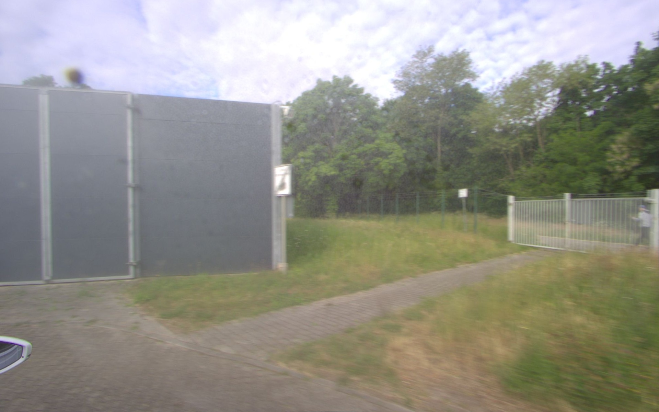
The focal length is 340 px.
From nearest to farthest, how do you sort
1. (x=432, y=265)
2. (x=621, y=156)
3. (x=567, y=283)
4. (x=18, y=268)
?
1. (x=567, y=283)
2. (x=18, y=268)
3. (x=432, y=265)
4. (x=621, y=156)

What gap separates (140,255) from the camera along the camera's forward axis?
7.10 meters

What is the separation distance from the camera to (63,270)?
6.66m

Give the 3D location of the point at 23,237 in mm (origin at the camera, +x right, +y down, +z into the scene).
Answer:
(-5868, 457, 6446)

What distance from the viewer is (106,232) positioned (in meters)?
6.81

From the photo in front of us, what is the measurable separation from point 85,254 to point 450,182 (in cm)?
4071

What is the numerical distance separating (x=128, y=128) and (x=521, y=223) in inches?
546

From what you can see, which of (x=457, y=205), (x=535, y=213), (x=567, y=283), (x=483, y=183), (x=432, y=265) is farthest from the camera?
(x=457, y=205)

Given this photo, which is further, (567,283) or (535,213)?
(535,213)

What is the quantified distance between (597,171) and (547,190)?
309cm

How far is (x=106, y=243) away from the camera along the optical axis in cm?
683

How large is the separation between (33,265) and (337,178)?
2537cm

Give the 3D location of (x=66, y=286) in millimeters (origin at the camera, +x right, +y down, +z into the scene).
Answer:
(-5030, 1361, 6442)

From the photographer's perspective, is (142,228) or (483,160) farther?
(483,160)

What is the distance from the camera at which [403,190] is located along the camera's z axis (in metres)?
52.8

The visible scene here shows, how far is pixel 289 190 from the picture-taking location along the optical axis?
22.0 ft

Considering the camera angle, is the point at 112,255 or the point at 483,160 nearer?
the point at 112,255

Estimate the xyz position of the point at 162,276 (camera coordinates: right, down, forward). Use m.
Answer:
(-3.30, 1.22, 6.66)

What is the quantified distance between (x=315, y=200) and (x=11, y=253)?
124 ft

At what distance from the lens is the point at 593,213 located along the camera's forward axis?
1083 cm

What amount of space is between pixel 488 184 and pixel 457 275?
3104cm

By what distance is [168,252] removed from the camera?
7.23m

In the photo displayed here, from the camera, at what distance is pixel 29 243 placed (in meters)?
6.55
